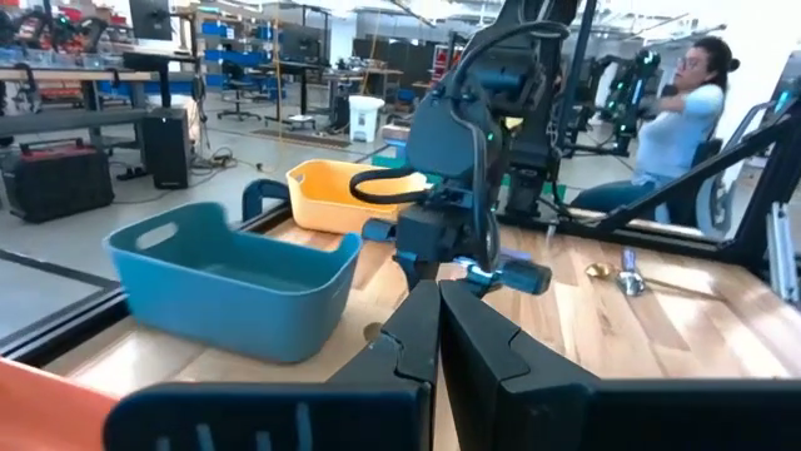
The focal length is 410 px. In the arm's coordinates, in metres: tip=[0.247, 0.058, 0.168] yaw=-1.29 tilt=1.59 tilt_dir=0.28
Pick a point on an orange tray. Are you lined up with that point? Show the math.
Orange tray: pixel (54, 412)
Spot straight below the gripper: below the picture
Error right in the picture ≈ -0.206 m
Error up in the picture ≈ 0.097 m
Picture right, in the arm's axes = (cos(yaw), sin(yaw)) = (cos(-1.29), sin(-1.29)) = (0.277, -0.961)
Picture up, in the arm's axes = (-sin(yaw), cos(yaw)) = (0.961, 0.277)
Move = error right × picture right + error up × picture up = -0.206 × (0.277, -0.961) + 0.097 × (0.961, 0.277) = (0.036, 0.225) m
New position = tip + move = (0.247, 0.058) + (0.036, 0.225) = (0.283, 0.283) m
Length of the move = √(0.036² + 0.225²) = 0.228 m
Lined up (within 0.02 m)? 0.228 ≥ 0.02, so no
